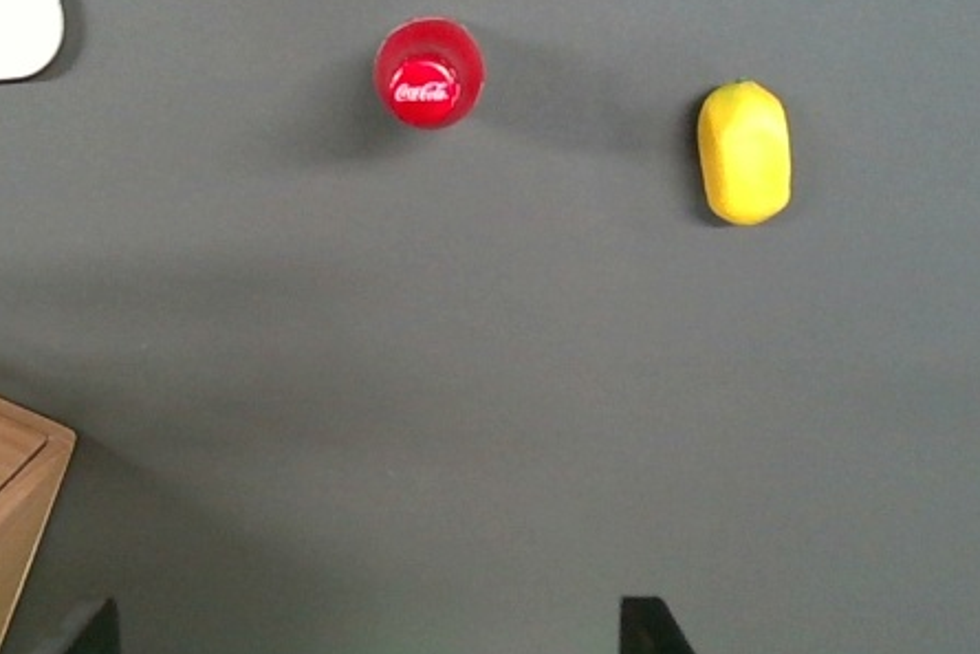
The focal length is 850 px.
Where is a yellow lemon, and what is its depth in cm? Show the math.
Pixel: (743, 128)
Opposite edges: (744, 82), (744, 223)
Apparent span = 223 - 82 = 141 px
Real span ≈ 7.8 cm
Depth = focal length · real span / apparent span = 850 · 7.8 / 141 = 47.0 cm
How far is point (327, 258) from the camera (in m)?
0.54
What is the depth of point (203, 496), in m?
0.61
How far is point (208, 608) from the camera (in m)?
0.64
